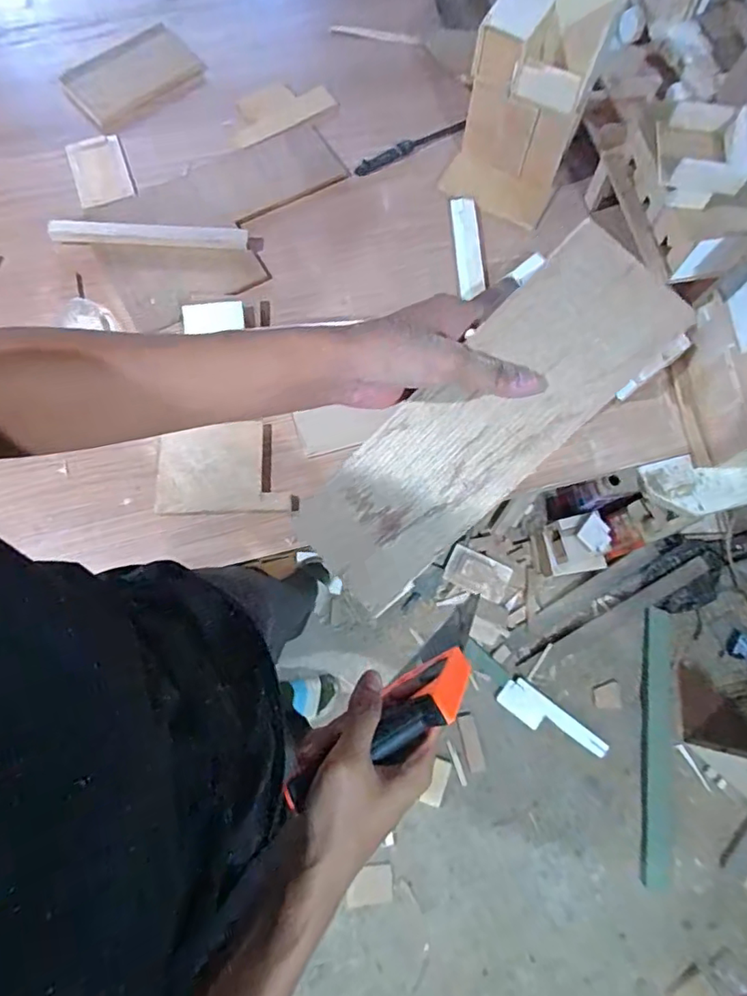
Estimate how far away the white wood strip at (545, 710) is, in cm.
134.0
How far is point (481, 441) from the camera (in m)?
0.36
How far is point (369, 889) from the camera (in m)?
1.25
